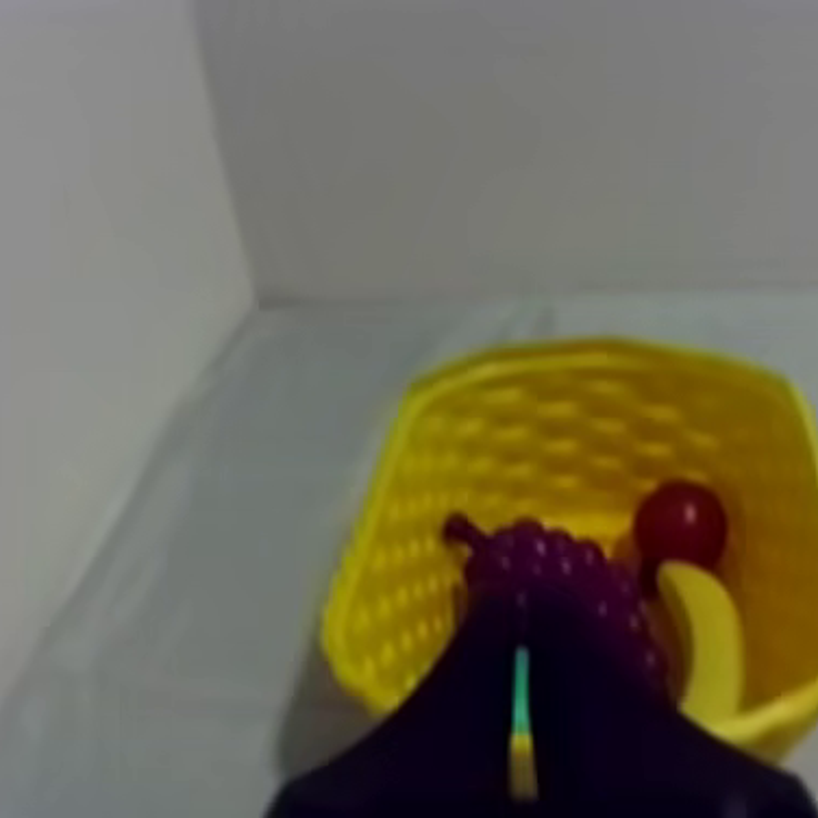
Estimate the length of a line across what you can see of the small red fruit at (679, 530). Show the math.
Actual size ≈ 4.9 cm
Opposite edges: (639, 548), (724, 510)
Size in pixels = √((724 - 639)² + (548 - 510)²) = 93 px
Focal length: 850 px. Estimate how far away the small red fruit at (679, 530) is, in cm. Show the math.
Depth = focal length × actual size / size in pixels = 850 × 4.9 / 93 = 44.8 cm
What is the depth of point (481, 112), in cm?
66.4
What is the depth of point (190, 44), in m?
0.646
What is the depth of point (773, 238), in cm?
68.1
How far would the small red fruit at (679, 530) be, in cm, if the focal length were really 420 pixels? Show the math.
Depth = focal length × actual size / size in pixels = 420 × 4.9 / 93 = 22.1 cm
